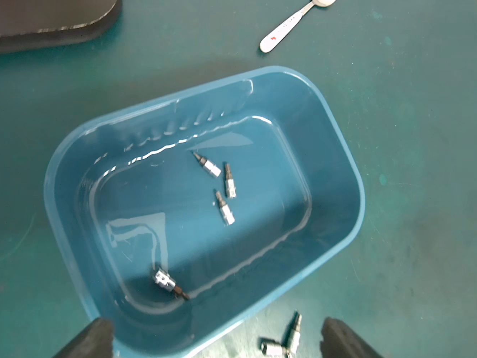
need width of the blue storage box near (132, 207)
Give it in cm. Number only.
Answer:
16.4
